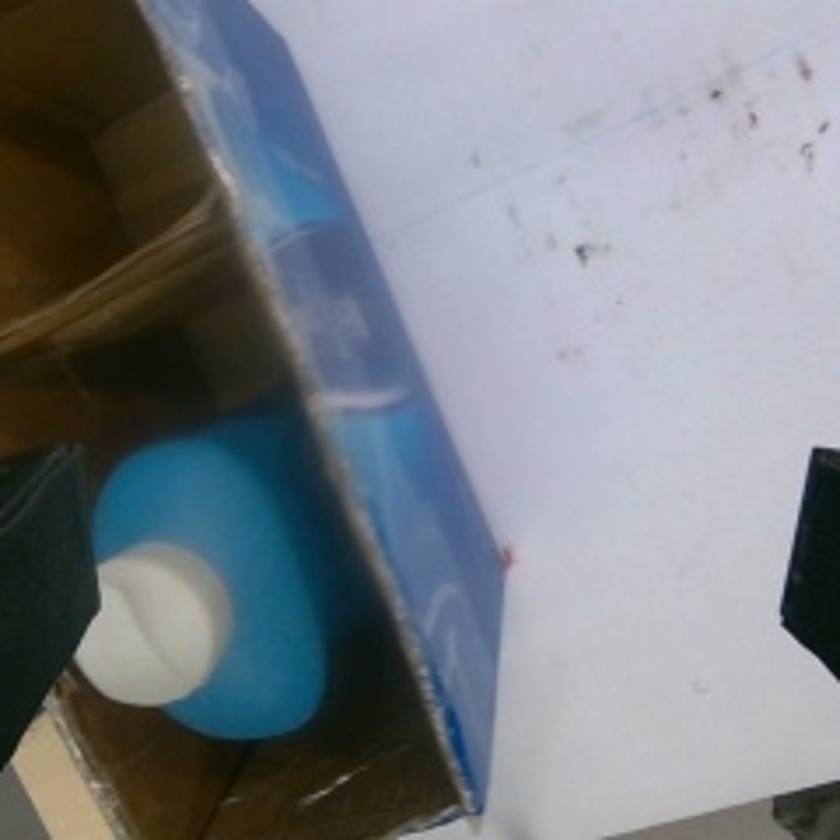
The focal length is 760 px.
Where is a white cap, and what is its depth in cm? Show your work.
Location: (152, 621)
Edge pixels: (138, 706), (179, 547)
Span in pixels = √((179 - 138)² + (706 - 547)²) = 164 px
True span ≈ 3.3 cm
Depth = focal length · true span / span in pixels = 760 · 3.3 / 164 = 15.3 cm
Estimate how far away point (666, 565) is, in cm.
32.7
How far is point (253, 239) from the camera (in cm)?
16.2
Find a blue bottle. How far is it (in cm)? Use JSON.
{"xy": [232, 540], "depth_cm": 17.2}
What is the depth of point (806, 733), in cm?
33.0
